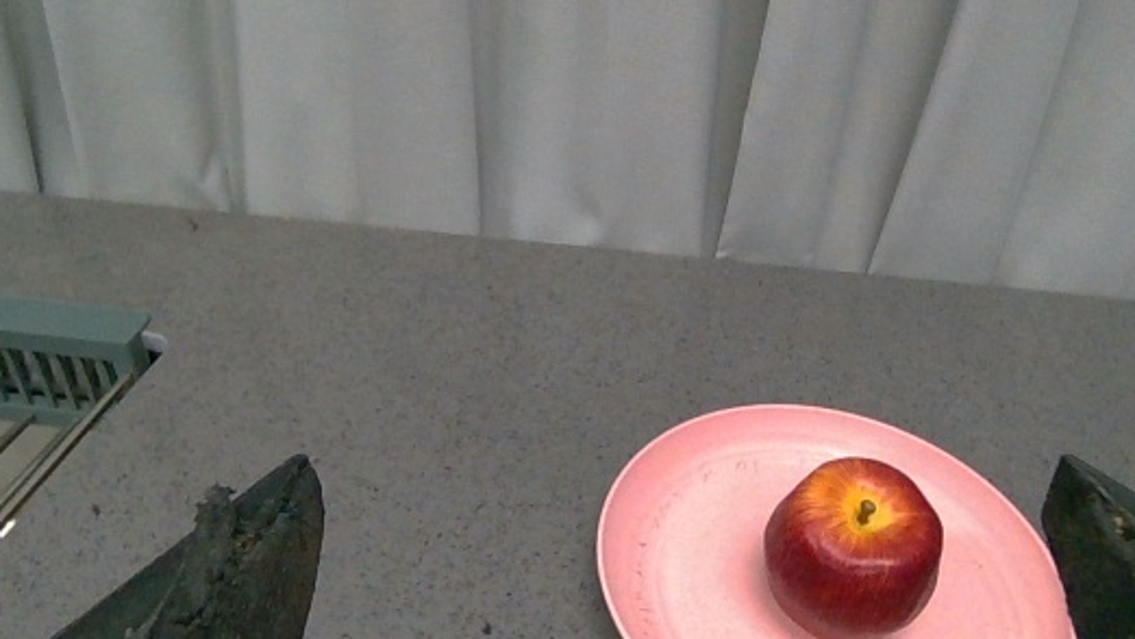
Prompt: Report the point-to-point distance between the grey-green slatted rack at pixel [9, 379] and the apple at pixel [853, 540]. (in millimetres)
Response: 603mm.

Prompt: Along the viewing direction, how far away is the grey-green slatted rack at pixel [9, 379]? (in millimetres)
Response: 633mm.

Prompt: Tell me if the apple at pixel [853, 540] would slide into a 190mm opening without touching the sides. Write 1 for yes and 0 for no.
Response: 1

